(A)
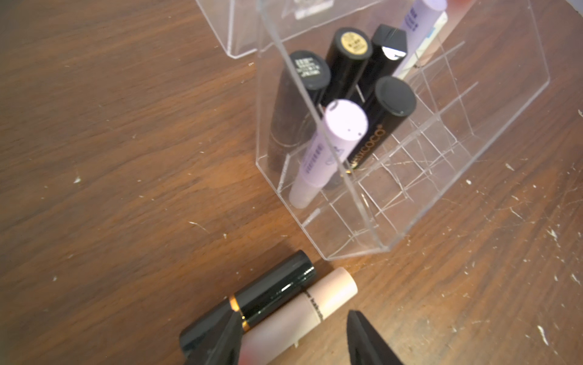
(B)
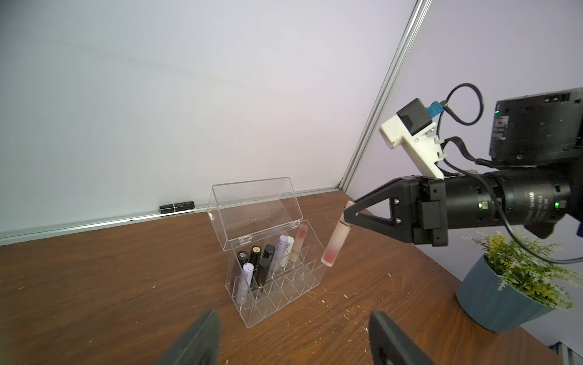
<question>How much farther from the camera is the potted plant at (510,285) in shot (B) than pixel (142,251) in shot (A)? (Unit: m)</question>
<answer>0.285</answer>
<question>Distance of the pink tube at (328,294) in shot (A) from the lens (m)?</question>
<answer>0.122</answer>
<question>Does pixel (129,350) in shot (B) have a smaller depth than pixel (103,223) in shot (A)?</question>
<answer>no</answer>
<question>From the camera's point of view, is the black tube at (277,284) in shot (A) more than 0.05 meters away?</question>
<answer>yes</answer>
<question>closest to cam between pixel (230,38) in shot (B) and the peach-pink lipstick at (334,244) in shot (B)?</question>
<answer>peach-pink lipstick at (334,244) in shot (B)</answer>
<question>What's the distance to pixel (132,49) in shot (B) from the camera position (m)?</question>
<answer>0.329</answer>
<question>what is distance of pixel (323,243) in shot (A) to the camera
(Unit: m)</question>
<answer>0.138</answer>
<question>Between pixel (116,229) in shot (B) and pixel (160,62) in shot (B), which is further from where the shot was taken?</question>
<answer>pixel (116,229) in shot (B)</answer>
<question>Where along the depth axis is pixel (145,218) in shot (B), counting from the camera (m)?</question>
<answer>0.466</answer>
